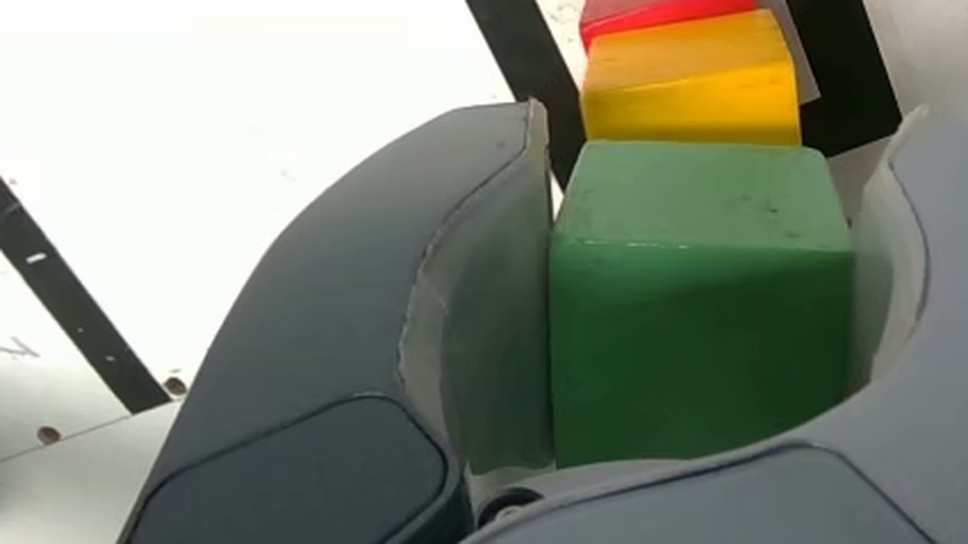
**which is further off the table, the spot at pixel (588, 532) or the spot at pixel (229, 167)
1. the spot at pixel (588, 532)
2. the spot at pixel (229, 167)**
1

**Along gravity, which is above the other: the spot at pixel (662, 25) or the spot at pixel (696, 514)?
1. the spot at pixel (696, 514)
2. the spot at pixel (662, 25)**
1

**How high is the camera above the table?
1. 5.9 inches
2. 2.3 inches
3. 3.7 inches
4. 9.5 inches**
4

